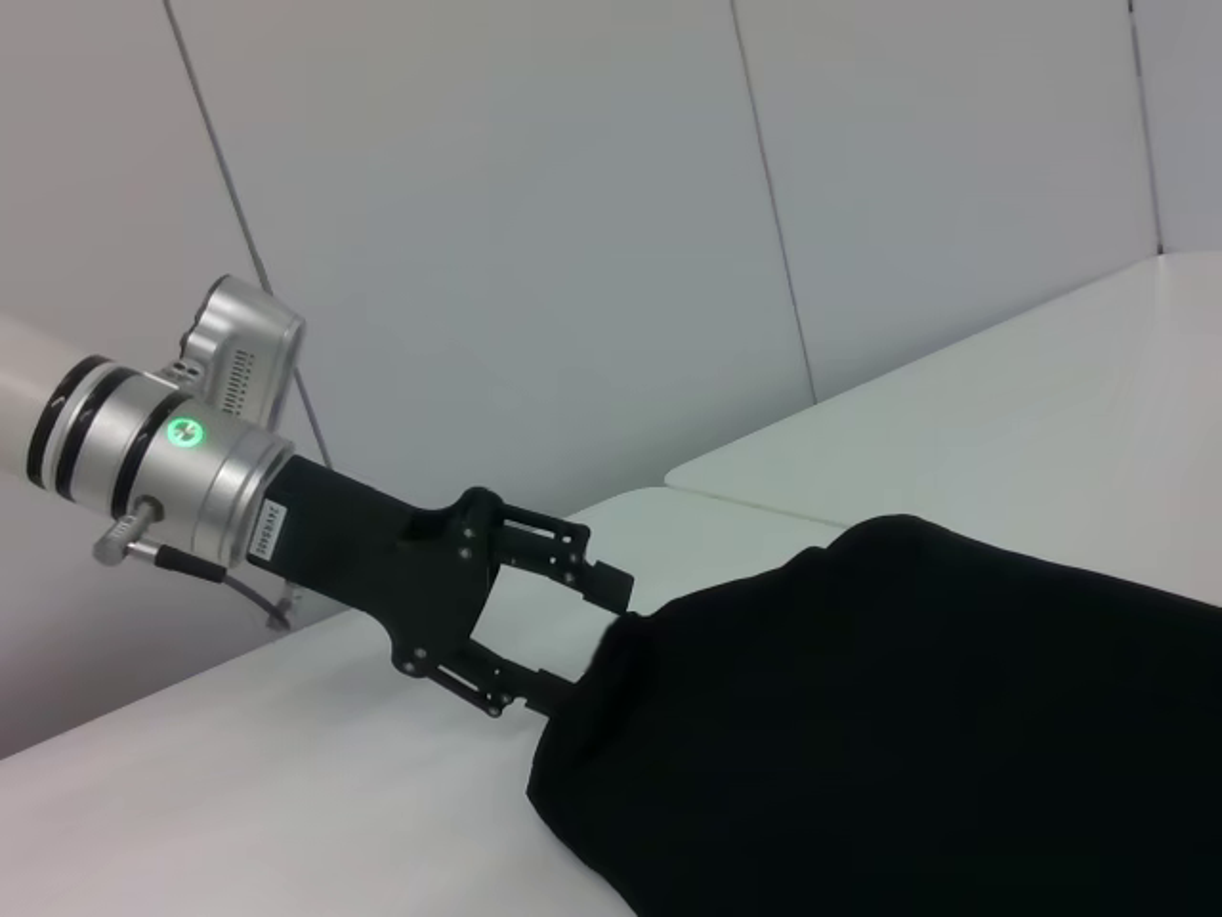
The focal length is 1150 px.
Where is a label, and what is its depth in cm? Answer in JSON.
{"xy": [273, 514], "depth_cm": 49.1}
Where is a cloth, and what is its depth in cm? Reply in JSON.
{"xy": [909, 721], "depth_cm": 45.5}
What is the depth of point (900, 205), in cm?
98.9
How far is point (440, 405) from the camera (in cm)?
84.6
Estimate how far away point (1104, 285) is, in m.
1.073
